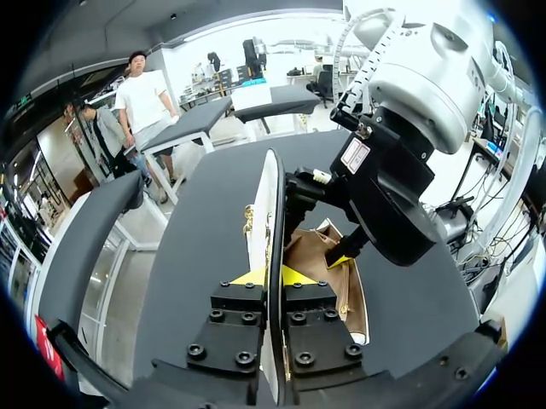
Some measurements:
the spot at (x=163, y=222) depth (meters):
1.1
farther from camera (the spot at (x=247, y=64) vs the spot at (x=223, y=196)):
spot at (x=247, y=64)
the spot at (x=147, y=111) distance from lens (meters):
1.5
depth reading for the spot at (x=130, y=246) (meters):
1.4
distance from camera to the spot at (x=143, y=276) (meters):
1.2
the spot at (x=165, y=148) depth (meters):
1.4
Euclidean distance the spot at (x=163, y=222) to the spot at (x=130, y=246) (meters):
0.8
